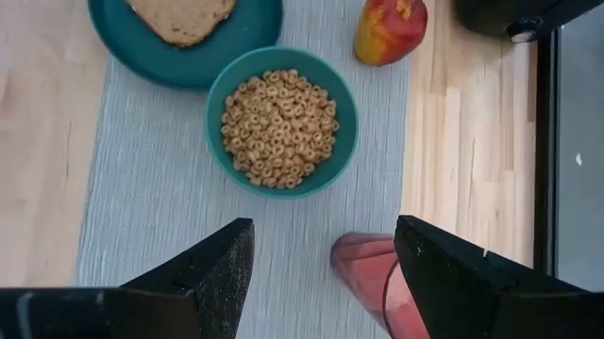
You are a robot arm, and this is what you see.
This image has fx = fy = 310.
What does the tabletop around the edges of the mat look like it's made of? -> It seems to be made of light-coloured wood.
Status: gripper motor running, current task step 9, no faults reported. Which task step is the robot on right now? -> The robot is on task step 9.
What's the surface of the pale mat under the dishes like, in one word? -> Ribbed
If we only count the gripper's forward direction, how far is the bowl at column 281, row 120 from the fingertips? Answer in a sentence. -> The forward offset of the bowl at column 281, row 120 from the gripper's fingertips along the tool axis is 20.9 cm.
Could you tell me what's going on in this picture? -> A table looks set for a simple meal, with a green bowl of ring-shaped cereal, a slice of bread on a teal plate and a red and yellow fruit. They are on or beside a pale grey mat. Two dark gripper fingers reach in from the bottom, and a red cup-like object is by the right one.
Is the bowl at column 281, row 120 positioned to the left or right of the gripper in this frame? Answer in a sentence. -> In the photo, the bowl at column 281, row 120 is found to the left of the gripper.
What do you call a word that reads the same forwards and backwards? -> A palindrome
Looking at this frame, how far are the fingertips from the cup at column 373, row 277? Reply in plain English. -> Distance from the fingertips to the cup at column 373, row 277: 14.5 cm.
